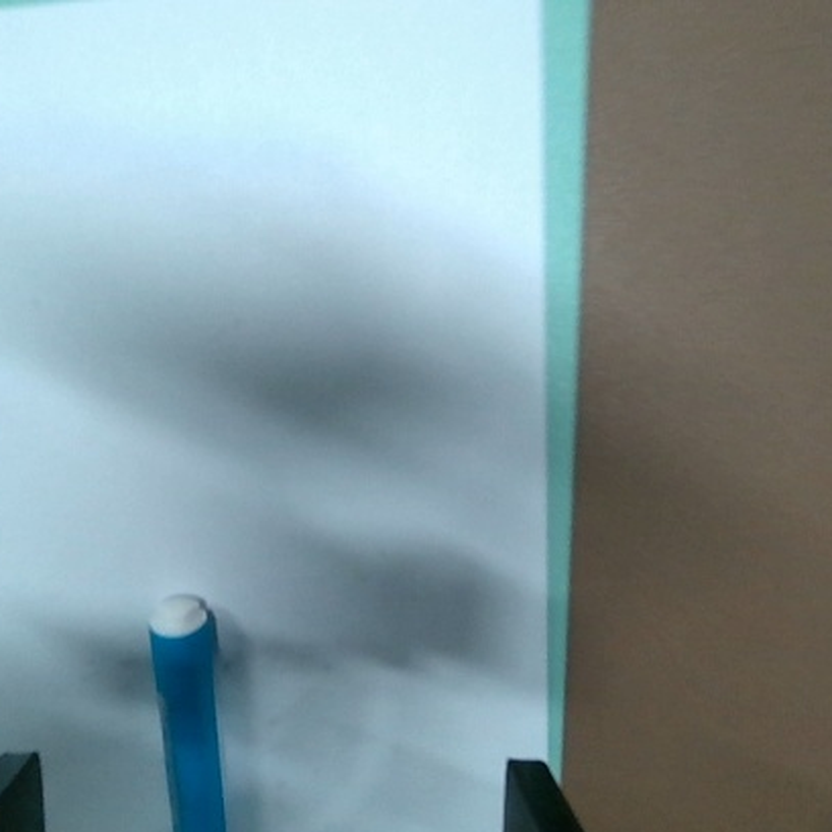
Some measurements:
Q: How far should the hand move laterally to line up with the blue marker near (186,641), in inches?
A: 1.1 in to the left
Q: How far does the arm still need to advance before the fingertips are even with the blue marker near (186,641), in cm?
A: 4.5 cm
